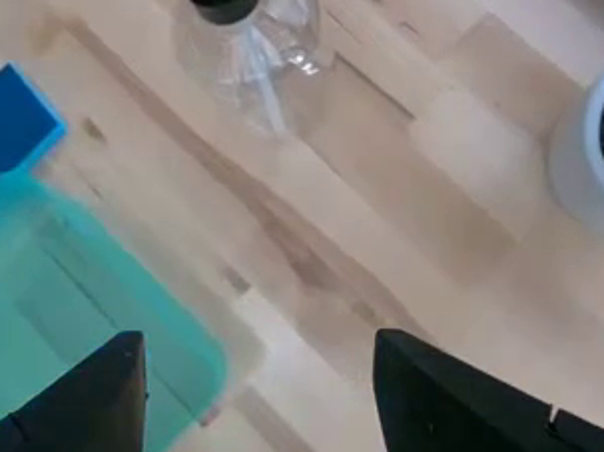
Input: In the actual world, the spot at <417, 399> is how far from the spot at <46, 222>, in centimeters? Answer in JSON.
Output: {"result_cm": 39.2}
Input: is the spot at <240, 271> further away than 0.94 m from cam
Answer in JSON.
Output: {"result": false}
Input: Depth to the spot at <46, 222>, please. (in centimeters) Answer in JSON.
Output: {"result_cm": 43.2}
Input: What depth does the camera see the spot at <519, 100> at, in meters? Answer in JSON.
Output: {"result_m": 0.403}
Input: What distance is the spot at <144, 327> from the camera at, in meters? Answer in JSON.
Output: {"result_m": 0.420}
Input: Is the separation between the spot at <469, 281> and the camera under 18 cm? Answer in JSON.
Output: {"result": false}
